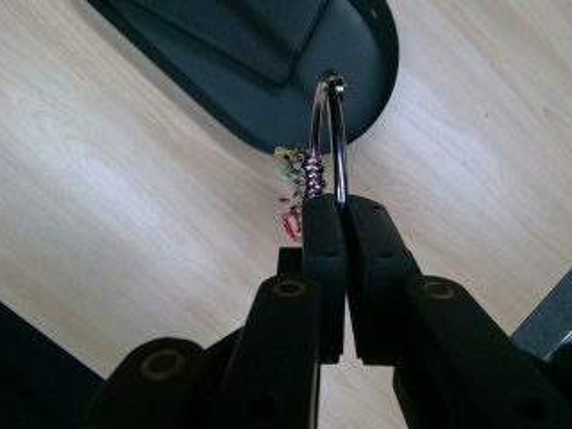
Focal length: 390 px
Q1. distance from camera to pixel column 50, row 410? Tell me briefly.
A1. 36.4 centimeters or so.

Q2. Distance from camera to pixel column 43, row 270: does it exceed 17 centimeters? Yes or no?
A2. yes

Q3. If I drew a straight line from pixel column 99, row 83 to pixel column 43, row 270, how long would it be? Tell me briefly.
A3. Estimated: 16.0 centimeters.

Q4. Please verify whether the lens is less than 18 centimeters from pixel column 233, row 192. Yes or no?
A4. no

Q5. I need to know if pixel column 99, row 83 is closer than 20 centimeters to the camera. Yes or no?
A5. no

